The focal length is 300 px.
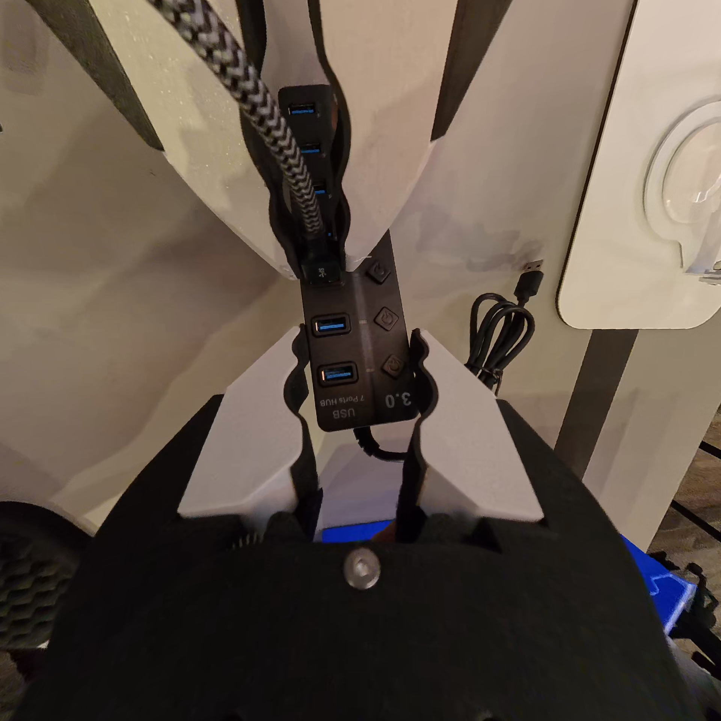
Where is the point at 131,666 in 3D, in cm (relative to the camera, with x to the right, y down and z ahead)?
(-3.0, 4.0, 4.0)

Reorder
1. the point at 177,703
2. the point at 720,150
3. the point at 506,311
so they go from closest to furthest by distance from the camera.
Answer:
the point at 177,703
the point at 506,311
the point at 720,150

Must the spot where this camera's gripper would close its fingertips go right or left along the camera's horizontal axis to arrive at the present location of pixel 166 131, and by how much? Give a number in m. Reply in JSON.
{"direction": "left", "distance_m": 0.046}

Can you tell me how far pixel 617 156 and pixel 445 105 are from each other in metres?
0.220

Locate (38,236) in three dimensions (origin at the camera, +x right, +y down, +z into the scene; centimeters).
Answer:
(-18.1, -7.0, 17.0)

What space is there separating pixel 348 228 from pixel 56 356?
8.50 inches

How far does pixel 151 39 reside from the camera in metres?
0.058

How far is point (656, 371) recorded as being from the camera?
11.24 inches

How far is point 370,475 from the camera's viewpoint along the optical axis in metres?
0.270

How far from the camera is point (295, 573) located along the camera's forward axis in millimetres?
49

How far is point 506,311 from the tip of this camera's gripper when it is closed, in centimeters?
9.6

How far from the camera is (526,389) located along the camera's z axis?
26.7 cm

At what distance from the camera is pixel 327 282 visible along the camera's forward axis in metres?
0.133

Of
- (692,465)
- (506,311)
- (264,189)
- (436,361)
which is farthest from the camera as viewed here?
(692,465)

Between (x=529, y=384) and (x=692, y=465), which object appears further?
(x=692, y=465)

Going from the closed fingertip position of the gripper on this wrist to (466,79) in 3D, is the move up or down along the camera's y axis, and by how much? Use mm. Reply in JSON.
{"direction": "up", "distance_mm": 48}

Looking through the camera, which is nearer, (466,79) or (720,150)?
(466,79)

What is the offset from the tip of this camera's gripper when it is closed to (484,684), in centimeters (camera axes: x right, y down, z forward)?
(1.5, 5.6, -11.4)

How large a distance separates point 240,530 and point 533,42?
281mm

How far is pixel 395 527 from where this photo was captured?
0.102m

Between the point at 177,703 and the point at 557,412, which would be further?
the point at 557,412

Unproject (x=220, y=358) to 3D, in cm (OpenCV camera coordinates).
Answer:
(-9.8, -0.2, 21.2)

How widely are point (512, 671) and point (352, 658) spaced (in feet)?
0.069

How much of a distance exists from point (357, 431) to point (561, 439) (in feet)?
0.853

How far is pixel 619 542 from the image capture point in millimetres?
57

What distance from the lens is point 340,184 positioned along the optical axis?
0.279 feet
